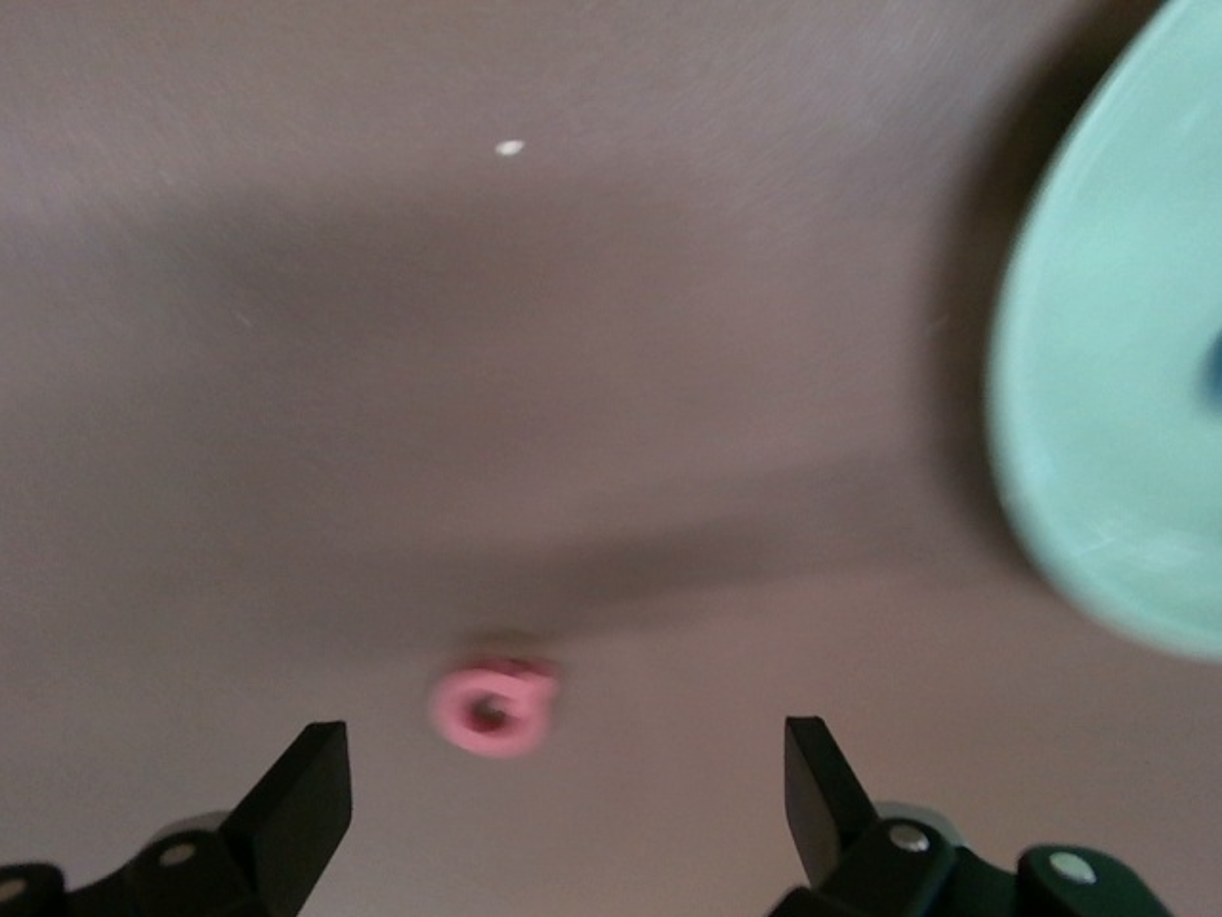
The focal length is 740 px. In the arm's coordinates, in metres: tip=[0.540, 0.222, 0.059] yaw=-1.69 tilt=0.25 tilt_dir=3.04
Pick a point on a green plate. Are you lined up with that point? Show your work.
Green plate: at (1104, 362)
Where the gripper would land: (575, 587)
Error right in the picture ≈ 0.145 m
Error up in the picture ≈ 0.068 m
Picture right, in the arm's axes = (cos(yaw), sin(yaw)) = (cos(-1.69), sin(-1.69)) = (-0.119, -0.993)
Picture up, in the arm's axes = (-sin(yaw), cos(yaw)) = (0.993, -0.119)
Move = error right × picture right + error up × picture up = 0.145 × (-0.119, -0.993) + 0.068 × (0.993, -0.119) = (0.050, -0.152) m
Goal = tip + move = (0.540, 0.222) + (0.050, -0.152) = (0.590, 0.070) m
Length of the move = √(0.050² + (-0.152)²) = 0.160 m
Lined up (within 0.02 m)? 0.160 ≥ 0.02, so no
